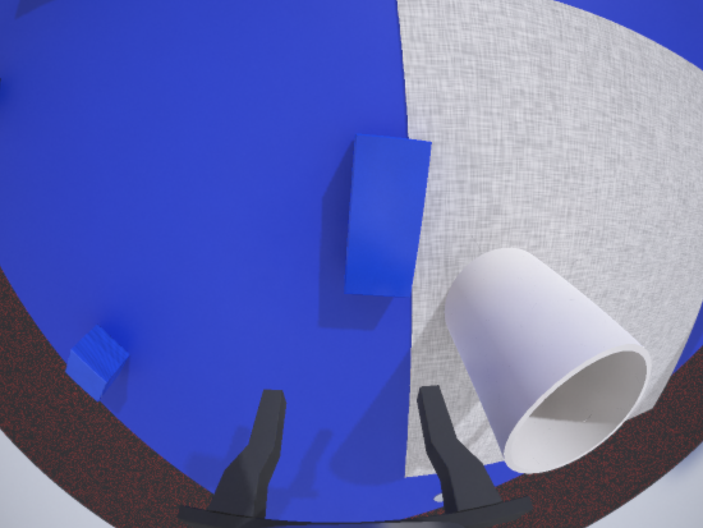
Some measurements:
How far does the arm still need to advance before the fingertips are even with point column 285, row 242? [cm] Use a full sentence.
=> Projected onto the approach axis, the distance from the fingertips to point column 285, row 242 comes to 7.9 cm.
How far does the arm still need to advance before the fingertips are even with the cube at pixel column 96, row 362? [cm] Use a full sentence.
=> Projected onto the approach axis, the distance from the fingertips to the cube at pixel column 96, row 362 comes to 3.9 cm.
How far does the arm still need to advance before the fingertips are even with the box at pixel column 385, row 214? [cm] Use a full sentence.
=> Projected onto the approach axis, the distance from the fingertips to the box at pixel column 385, row 214 comes to 5.9 cm.
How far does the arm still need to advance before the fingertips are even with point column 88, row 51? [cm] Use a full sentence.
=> Projected onto the approach axis, the distance from the fingertips to point column 88, row 51 comes to 10.7 cm.
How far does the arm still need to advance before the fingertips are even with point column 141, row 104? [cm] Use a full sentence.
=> Projected onto the approach axis, the distance from the fingertips to point column 141, row 104 comes to 9.7 cm.
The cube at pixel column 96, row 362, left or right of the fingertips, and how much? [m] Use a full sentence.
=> The left/right gap between the gripper fingers and the cube at pixel column 96, row 362 measures 0.194 m left.
